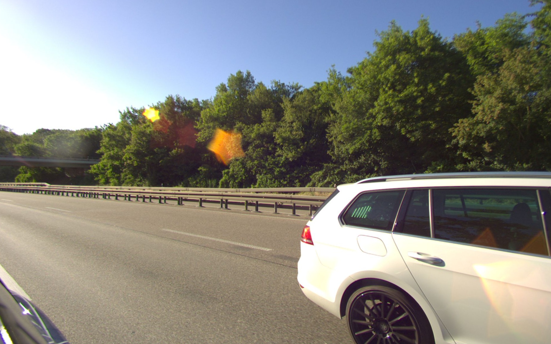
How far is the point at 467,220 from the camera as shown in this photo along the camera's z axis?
2013 mm

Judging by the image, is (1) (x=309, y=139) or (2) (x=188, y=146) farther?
(2) (x=188, y=146)

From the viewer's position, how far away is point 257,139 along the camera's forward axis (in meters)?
35.7

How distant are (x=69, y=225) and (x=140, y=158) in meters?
42.3

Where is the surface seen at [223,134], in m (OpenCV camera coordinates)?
(-7.69, -5.45, 43.72)

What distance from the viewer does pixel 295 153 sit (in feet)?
104

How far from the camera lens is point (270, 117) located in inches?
1443

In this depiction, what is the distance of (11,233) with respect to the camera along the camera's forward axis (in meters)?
8.24

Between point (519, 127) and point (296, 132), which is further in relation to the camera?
point (296, 132)

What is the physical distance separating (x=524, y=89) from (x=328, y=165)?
15559 millimetres

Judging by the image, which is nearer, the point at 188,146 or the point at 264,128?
the point at 264,128

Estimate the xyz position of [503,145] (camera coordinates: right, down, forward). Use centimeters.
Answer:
(1480, -171, 1935)

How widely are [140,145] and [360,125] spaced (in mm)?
37574

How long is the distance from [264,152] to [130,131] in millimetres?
32277

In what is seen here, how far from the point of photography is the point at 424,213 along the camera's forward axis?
2240mm

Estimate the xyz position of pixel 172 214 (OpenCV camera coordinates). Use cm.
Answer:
(-412, 166, 1164)

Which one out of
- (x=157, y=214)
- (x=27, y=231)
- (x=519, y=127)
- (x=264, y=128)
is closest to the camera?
(x=27, y=231)

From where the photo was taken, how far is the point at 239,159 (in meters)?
37.8

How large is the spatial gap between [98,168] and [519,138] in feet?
231

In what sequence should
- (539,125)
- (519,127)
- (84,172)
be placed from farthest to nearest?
(84,172)
(539,125)
(519,127)

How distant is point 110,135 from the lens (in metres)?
54.3

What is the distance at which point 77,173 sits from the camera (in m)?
77.0

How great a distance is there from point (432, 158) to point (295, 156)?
12780 mm
